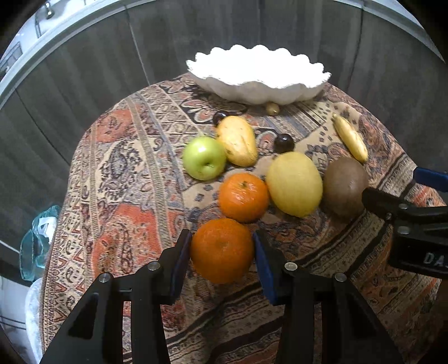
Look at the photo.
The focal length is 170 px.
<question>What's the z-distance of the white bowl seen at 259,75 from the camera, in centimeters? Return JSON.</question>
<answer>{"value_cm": 33.2}</answer>
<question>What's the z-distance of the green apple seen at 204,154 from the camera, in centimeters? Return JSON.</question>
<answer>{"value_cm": 17.1}</answer>
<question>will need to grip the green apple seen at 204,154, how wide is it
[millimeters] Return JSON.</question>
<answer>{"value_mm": 46}</answer>
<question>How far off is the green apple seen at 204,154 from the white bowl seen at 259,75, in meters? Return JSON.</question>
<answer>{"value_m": 0.302}</answer>
